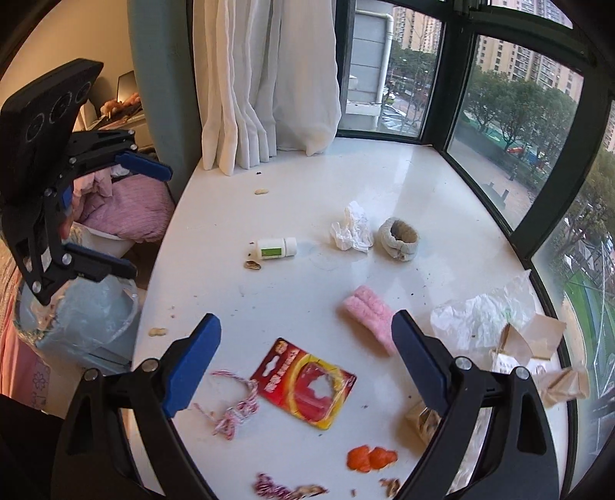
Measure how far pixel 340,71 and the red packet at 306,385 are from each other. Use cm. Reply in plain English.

Measured in 3D, the distance from pixel 340,71 to the red packet at 306,385 is 73.4cm.

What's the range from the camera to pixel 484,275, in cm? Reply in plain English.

Pixel 484,275 sits 36.7cm from the camera.

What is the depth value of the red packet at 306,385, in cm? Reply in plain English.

The distance between the lens and the red packet at 306,385 is 25.9cm.

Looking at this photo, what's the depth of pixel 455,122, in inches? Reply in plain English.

The distance between the lens and pixel 455,122 is 22.6in.

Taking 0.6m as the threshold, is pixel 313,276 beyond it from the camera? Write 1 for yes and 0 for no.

0

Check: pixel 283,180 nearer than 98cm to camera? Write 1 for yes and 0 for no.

1

